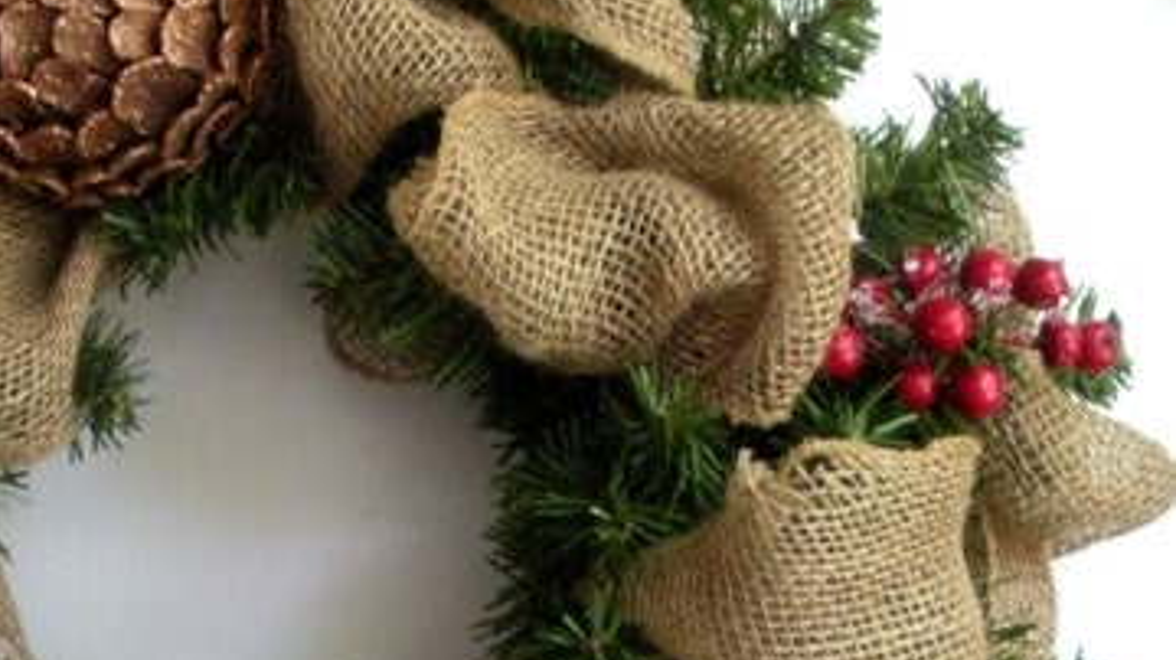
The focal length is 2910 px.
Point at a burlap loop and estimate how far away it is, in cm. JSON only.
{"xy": [645, 236], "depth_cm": 78.8}
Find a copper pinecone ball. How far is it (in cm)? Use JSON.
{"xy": [80, 4], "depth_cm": 80.1}
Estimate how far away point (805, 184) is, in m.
0.779
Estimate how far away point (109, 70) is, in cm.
80.6
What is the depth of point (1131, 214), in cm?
91.1
